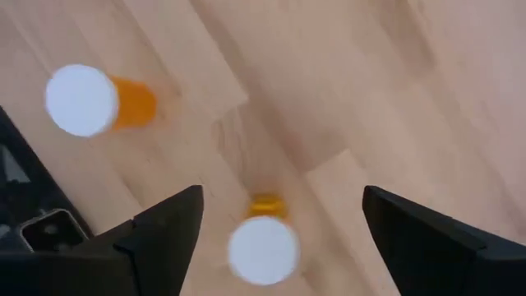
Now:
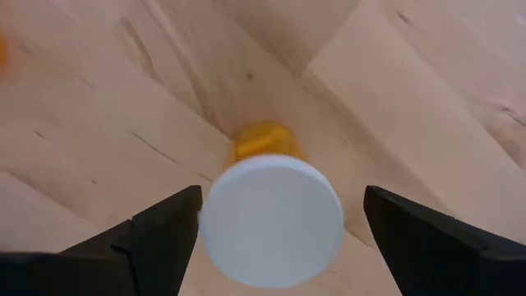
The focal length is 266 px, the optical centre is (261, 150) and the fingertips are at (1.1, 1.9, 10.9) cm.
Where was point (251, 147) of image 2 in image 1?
[262, 207]
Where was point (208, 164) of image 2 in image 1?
[235, 210]
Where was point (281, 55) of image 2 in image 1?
[295, 160]
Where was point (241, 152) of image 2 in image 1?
[255, 208]
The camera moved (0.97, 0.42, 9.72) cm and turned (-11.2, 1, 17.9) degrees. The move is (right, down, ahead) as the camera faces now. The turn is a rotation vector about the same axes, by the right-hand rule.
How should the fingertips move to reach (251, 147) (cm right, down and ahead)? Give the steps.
Same point in image 1: (262, 207)
Lens distortion: small
Corrected for the turn = (262, 207) rotated by (11.2, -1, -17.9) degrees = (267, 153)
Shift in x = 267 - 251 = 16 px
Pixels from centre = 267 - 261 = 6 px
Depth = (focal length × move right - pixels from centre × move ahead) / shift = (266 × 0.97 - 6 × 9.72) / 16 = (258.02 - 58.32) / 16 = 199.7 / 16 = 12.5 cm
Right of the camera = (x - centre x) × depth / focal length = (251 - 261) × 12.5 / 266 = -0.5 cm
Down from the camera = (y - centre y) × depth / focal length = (147 - 150) × 12.5 / 266 = -0.1 cm
Offset = (right, down, depth) - fingertips = (-0.5, -0.1, 12.5) - (1.1, 1.9, 10.9) = (-1.6, -2.0, 1.6) cm
Between the fingers? no
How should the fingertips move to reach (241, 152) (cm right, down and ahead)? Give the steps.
Same point in image 1: (255, 208)
Lens distortion: small
Corrected for the turn = (255, 208) rotated by (11.2, -1, -17.9) degrees = (260, 156)
Shift in x = 260 - 241 = 19 px
Pixels from centre = 260 - 261 = -1 px
Depth = (focal length × move right - pixels from centre × move ahead) / shift = (266 × 0.97 - (-1) × 9.72) / 19 = (258.02 - (-9.72)) / 19 = 267.74 / 19 = 14.1 cm
Right of the camera = (x - centre x) × depth / focal length = (241 - 261) × 14.1 / 266 = -1.1 cm
Down from the camera = (y - centre y) × depth / focal length = (152 - 150) × 14.1 / 266 = 0.1 cm
Offset = (right, down, depth) - fingertips = (-1.1, 0.1, 14.1) - (1.1, 1.9, 10.9) = (-2.2, -1.8, 3.2) cm
Between the fingers? no
